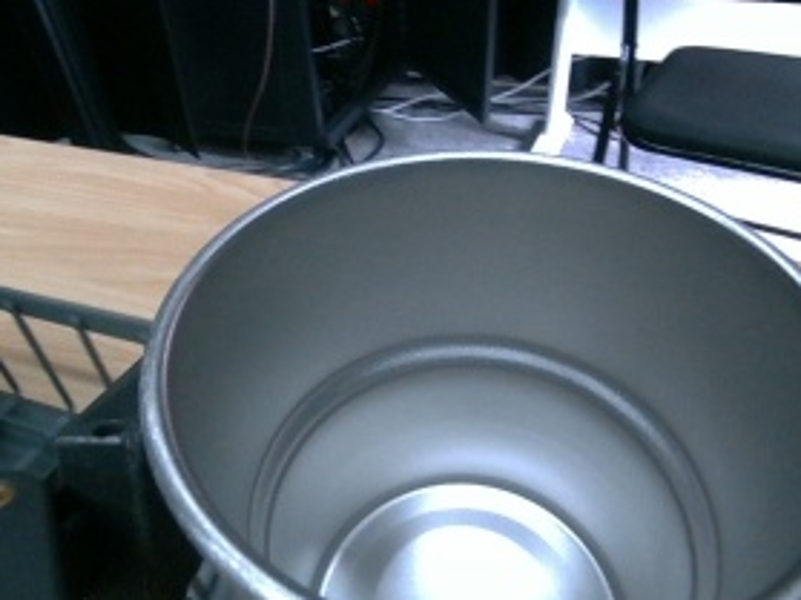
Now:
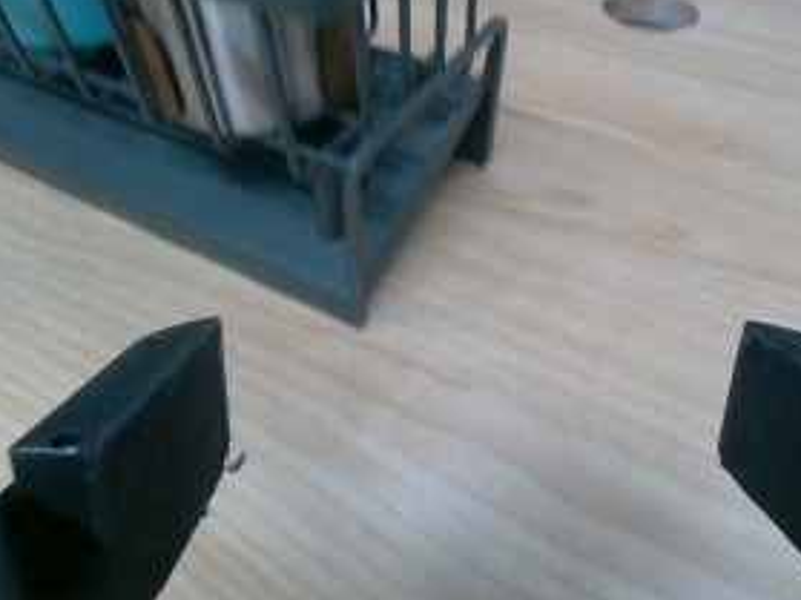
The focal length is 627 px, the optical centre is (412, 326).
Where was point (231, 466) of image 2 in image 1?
out of view
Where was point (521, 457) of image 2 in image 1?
out of view
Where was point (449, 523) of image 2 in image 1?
out of view
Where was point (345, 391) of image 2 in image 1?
out of view
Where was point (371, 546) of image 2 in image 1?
out of view
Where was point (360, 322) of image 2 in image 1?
out of view
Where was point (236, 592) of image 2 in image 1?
out of view
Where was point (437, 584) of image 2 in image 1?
out of view
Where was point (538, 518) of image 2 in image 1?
out of view
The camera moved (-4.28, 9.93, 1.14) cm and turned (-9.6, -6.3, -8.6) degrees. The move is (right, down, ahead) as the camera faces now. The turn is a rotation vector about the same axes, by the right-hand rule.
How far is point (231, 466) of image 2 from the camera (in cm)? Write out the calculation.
Match in image 1: out of view, so can't triangulate
Depth by eye ≈ 16.1 cm
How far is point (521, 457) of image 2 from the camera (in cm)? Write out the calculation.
Match in image 1: out of view, so can't triangulate
Depth by eye ≈ 16.7 cm
